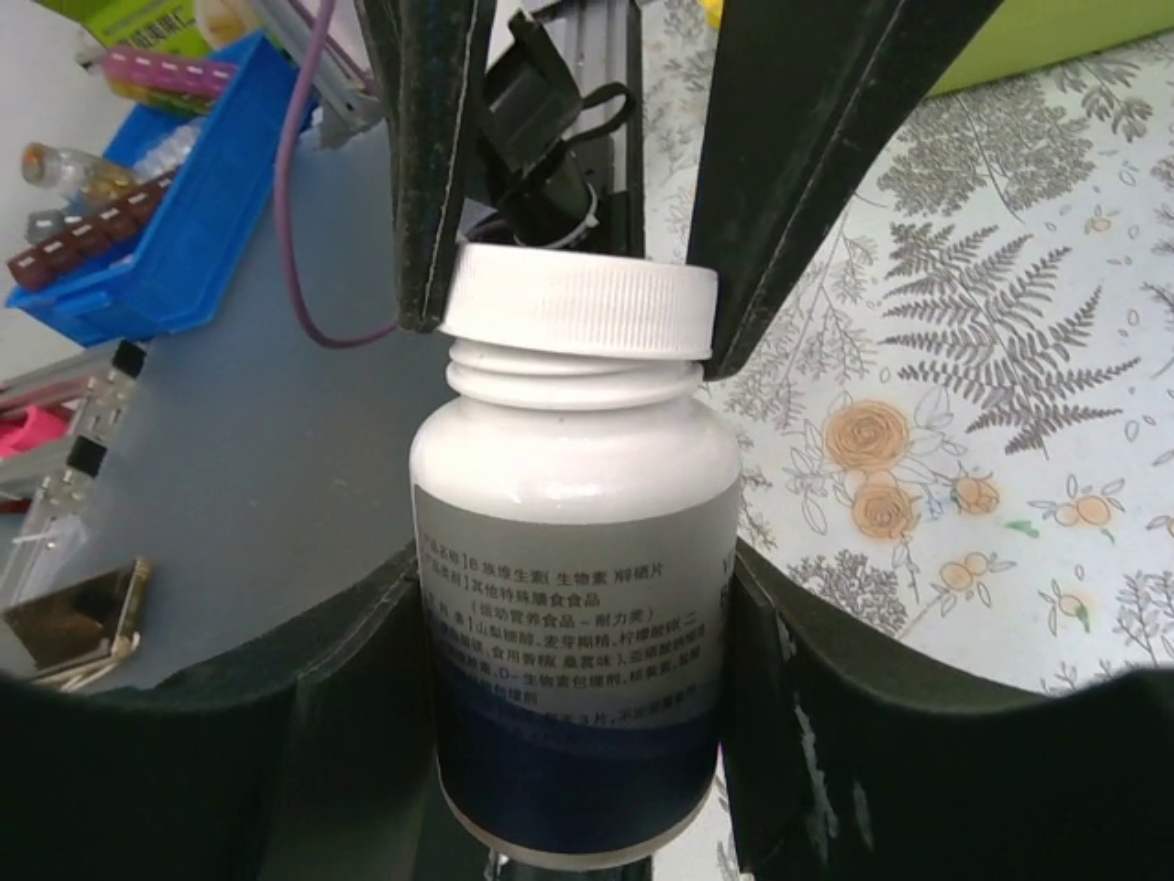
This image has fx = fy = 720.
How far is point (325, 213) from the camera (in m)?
0.685
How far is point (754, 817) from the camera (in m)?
0.106
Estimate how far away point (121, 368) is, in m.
0.682
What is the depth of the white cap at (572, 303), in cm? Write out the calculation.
Real span ≈ 3.5 cm
Edge pixels: (452, 290), (713, 319)
Span in the image = √((713 - 452)² + (319 - 290)²) = 263 px
Depth = focal length · real span / span in the image = 720 · 3.5 / 263 = 9.6 cm
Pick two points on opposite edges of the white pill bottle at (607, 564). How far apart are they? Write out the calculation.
Real span ≈ 4.6 cm
Edge pixels: (419, 547), (730, 576)
Span in the image = √((730 - 419)² + (576 - 547)²) = 312 px
